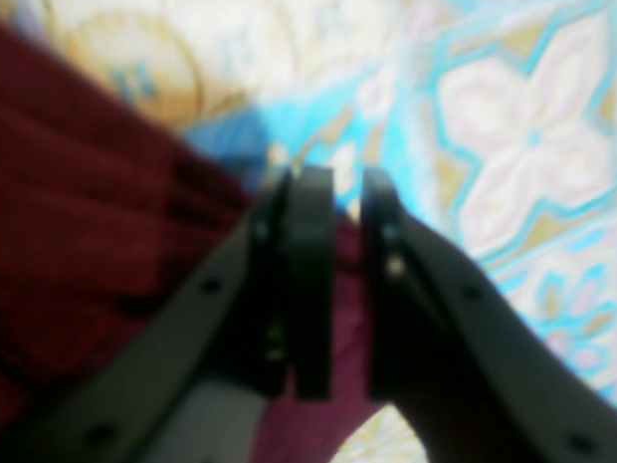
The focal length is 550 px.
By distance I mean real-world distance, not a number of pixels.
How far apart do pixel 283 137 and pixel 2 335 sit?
0.283ft

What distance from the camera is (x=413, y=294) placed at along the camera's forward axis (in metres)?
0.083

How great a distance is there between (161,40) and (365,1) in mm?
57

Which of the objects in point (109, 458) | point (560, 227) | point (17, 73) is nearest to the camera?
point (109, 458)

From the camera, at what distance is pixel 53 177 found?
12.9cm

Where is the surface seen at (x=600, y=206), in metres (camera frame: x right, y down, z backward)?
(0.110, -0.009, -0.199)

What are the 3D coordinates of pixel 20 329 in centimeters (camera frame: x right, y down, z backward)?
(-6.9, 2.4, -13.5)

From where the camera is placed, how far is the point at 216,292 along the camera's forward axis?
0.083 metres

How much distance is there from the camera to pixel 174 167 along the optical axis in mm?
139

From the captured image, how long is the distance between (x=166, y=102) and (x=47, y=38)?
3.0 cm

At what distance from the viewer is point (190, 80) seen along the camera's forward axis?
0.474ft

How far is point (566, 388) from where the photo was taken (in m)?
0.063

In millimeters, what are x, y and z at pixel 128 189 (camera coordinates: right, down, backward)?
(-43, -10, -135)

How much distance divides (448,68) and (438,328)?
112 millimetres

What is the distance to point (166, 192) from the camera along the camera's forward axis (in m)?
0.137

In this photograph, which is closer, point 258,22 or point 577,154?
point 258,22

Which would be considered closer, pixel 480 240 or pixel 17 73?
pixel 17 73

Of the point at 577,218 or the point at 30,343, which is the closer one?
the point at 30,343

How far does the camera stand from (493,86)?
0.171 metres

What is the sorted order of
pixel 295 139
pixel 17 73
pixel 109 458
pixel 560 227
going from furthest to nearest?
pixel 560 227
pixel 295 139
pixel 17 73
pixel 109 458

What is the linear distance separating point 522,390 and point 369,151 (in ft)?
0.366

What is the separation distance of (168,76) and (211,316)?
0.086 metres

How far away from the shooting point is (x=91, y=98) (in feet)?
0.428
